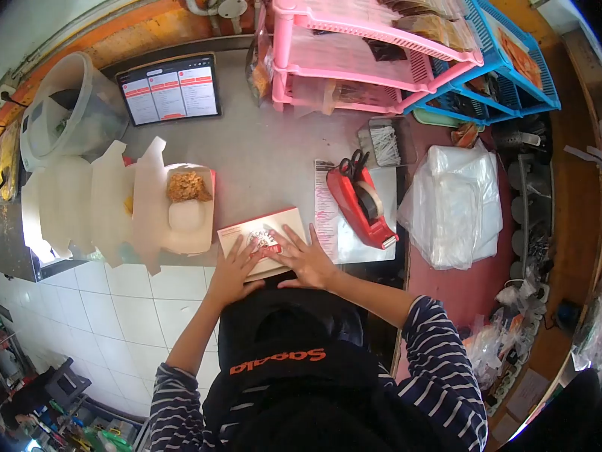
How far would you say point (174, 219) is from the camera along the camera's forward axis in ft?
1.547

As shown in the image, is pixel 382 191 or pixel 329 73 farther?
pixel 382 191

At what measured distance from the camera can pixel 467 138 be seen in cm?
49.8

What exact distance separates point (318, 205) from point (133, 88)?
534mm

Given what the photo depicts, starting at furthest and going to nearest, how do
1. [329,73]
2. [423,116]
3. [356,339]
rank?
[423,116]
[356,339]
[329,73]

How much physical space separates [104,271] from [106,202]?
135.9cm

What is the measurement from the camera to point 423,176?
0.526m

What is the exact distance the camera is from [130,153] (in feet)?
1.489

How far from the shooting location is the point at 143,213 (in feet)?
1.356

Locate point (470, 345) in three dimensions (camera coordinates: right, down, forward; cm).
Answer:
(55.1, 38.4, 52.5)

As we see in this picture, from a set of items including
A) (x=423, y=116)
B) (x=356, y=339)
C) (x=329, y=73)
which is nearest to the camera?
(x=329, y=73)

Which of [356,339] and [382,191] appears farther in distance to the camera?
[382,191]

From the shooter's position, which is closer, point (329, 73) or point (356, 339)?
point (329, 73)

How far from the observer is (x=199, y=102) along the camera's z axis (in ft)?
1.443

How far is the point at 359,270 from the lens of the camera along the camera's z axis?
3.878 ft

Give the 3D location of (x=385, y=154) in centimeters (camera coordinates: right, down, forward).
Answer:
(21.5, -18.0, 53.8)

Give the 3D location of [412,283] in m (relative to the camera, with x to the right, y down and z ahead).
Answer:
(0.307, 0.157, 0.574)

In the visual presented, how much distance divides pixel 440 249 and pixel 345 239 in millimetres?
270

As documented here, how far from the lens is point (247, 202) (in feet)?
1.756

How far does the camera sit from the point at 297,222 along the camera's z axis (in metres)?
0.479

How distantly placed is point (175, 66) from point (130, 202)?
305 millimetres

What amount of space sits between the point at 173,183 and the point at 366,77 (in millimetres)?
445

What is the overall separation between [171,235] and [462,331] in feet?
2.976
